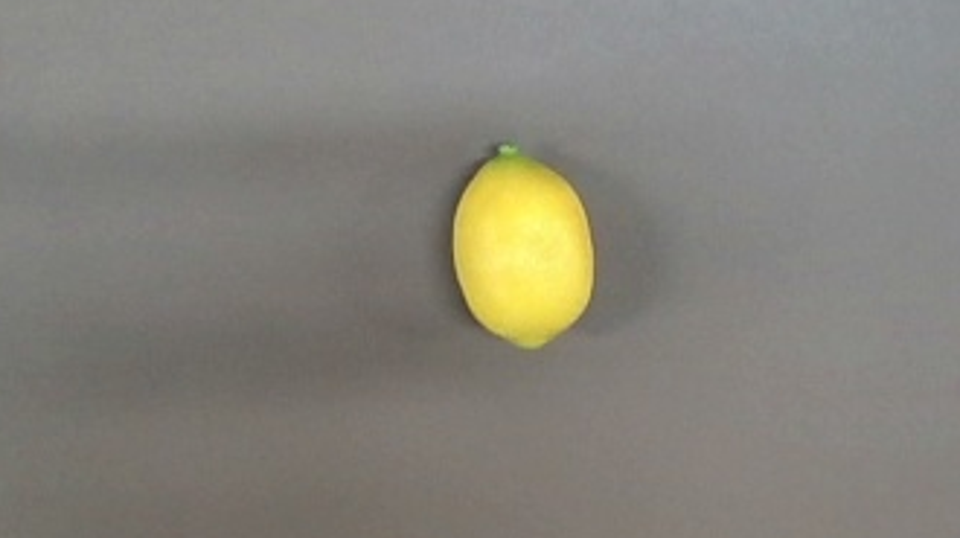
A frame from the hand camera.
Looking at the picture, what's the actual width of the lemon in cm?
6.1 centimetres
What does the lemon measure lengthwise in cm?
8.6 centimetres
